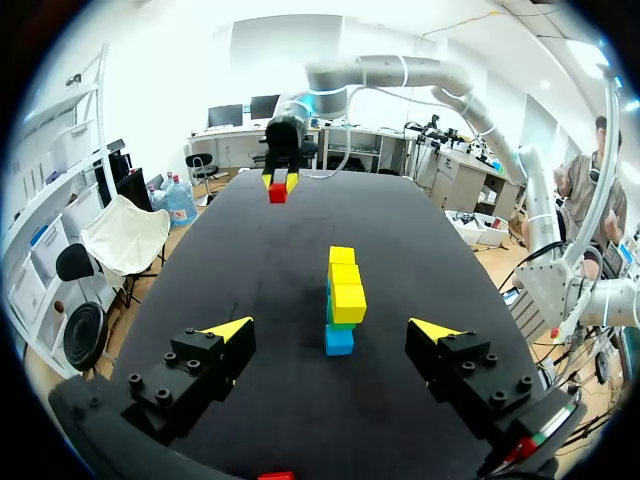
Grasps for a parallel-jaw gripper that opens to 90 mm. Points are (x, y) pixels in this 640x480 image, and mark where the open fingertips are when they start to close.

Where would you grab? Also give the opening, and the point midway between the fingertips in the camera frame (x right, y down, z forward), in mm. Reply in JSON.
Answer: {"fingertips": [[318, 286], [364, 289]], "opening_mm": 57, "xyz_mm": [15, 53, 254]}

